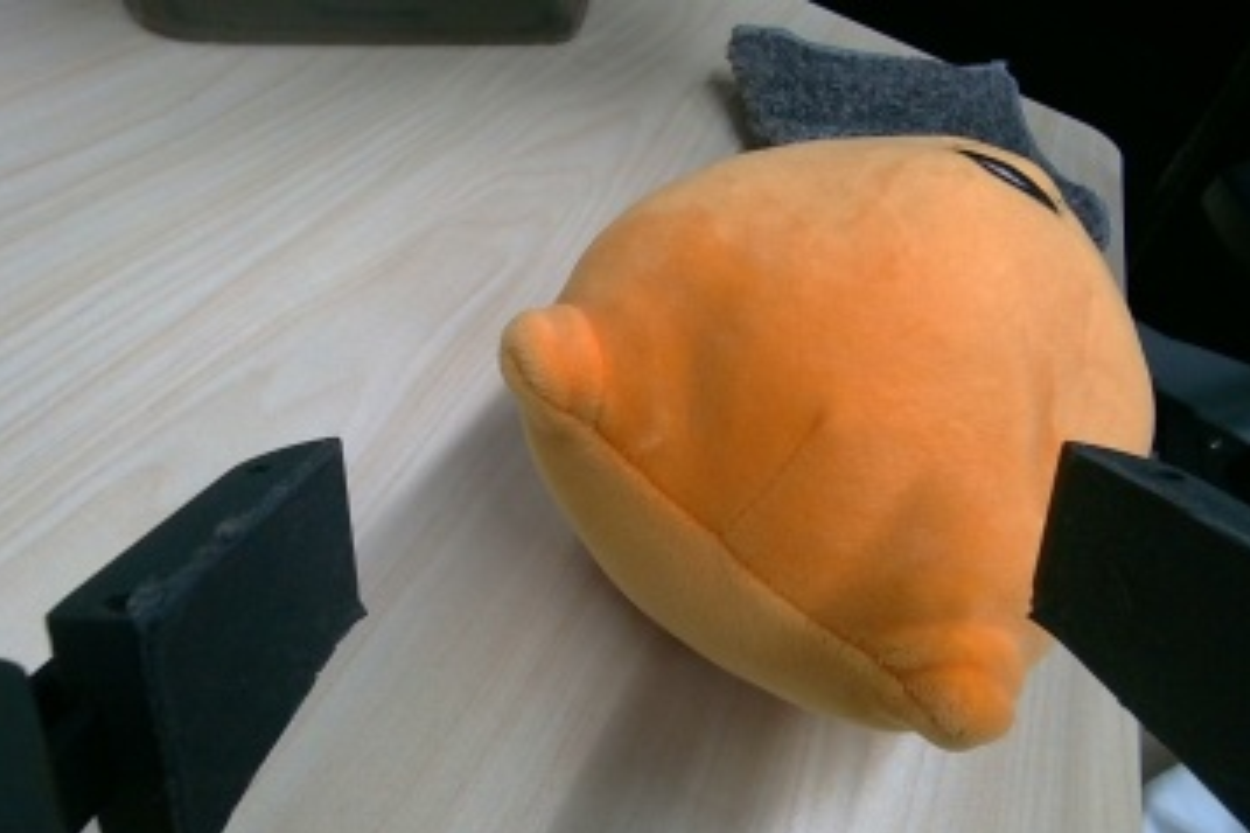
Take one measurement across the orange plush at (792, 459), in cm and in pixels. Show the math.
Real span ≈ 11.4 cm
Endpoints: (697, 648), (953, 143)
Span in pixels = sqrt((953 - 697)^2 + (648 - 143)^2) = 566 px
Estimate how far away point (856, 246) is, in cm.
13.1
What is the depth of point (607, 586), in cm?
19.5
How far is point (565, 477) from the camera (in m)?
0.15
